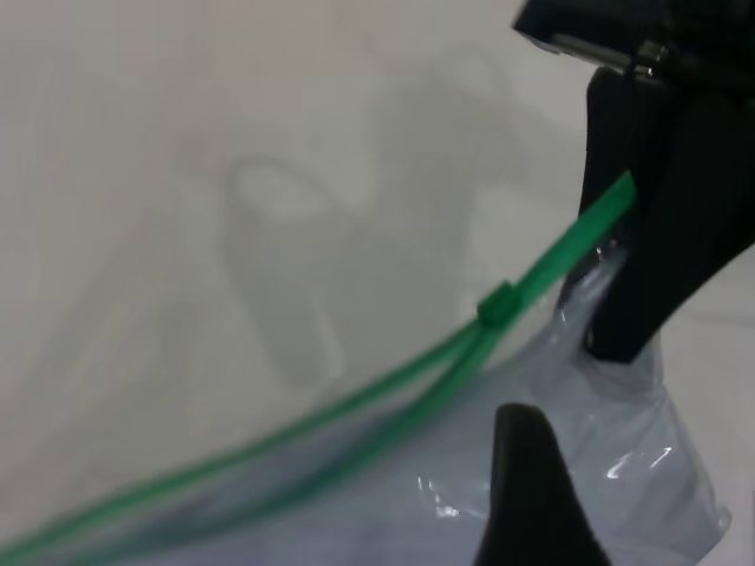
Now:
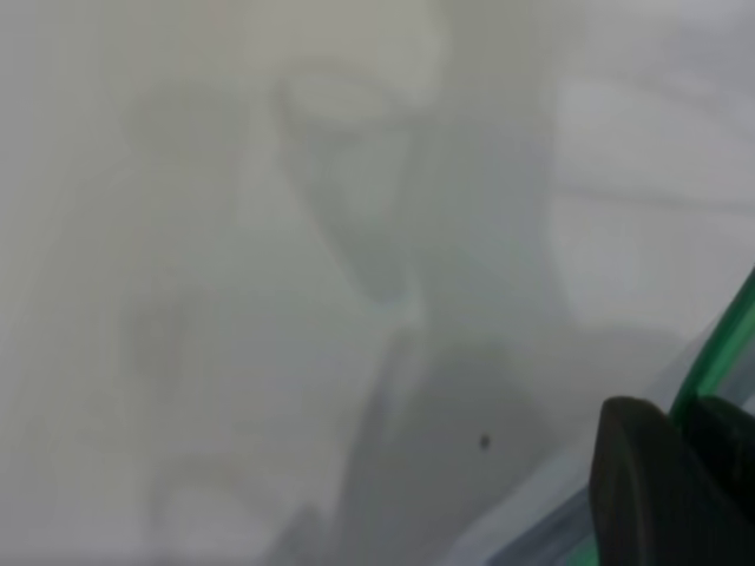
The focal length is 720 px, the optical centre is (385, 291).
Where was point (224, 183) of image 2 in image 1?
[139, 209]
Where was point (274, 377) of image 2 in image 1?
[150, 375]
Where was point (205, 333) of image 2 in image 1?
[98, 330]
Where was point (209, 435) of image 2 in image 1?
[84, 415]
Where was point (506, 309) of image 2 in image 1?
[367, 344]
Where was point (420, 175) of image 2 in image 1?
[313, 223]
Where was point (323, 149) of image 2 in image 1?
[231, 192]
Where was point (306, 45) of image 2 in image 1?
[232, 106]
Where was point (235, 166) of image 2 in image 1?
[151, 197]
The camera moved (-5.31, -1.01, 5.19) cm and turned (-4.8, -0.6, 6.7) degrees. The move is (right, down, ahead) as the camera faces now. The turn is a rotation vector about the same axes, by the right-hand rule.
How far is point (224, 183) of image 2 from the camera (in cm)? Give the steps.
In image 1: (139, 209)
Lens distortion: small
Corrected for the turn = (139, 209) rotated by (4.8, 0.6, -6.7) degrees = (133, 177)
Parallax in x = 133 - 224 = -91 px
Pixels from centre = 133 - 385 = -252 px
Depth = (focal length * move right - pixels from centre * move ahead) / parallax = (720 * (-5.31) - (-252) * 5.19) / (-91) = (-3823.2 - (-1307.88)) / (-91) = -2515.32 / (-91) = 27.6 cm
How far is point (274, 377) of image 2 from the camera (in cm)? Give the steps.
In image 1: (150, 375)
Lens distortion: small
Corrected for the turn = (150, 375) rotated by (4.8, 0.6, -6.7) degrees = (168, 340)
Parallax in x = 168 - 274 = -106 px
Pixels from centre = 168 - 385 = -217 px
Depth = (focal length * move right - pixels from centre * move ahead) / parallax = (720 * (-5.31) - (-217) * 5.19) / (-106) = (-3823.2 - (-1126.23)) / (-106) = -2696.97 / (-106) = 25.4 cm
